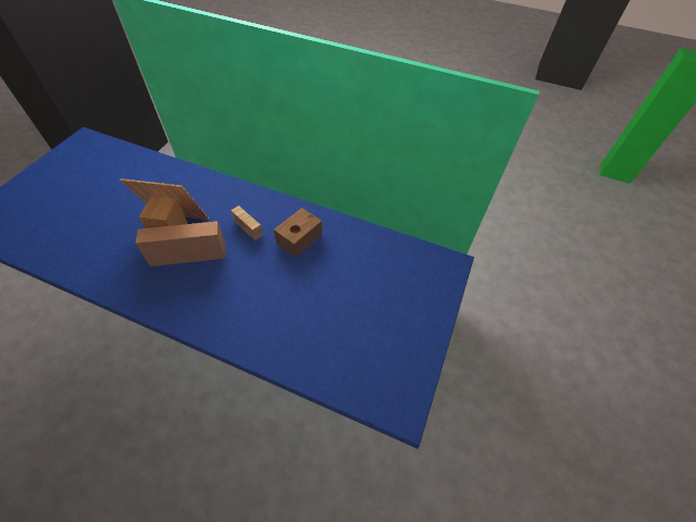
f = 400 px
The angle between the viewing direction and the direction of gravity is 36°.
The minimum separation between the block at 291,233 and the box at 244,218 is 5.2 cm.
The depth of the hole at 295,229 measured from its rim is 2.3 cm.
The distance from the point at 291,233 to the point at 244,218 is 16.3 cm.
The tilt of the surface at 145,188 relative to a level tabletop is 72°.
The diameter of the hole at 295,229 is 3.0 cm.
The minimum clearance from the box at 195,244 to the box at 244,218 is 7.2 cm.
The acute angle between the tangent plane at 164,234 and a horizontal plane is 2°.
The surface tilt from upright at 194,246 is 0°.
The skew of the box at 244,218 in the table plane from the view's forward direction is 48°.
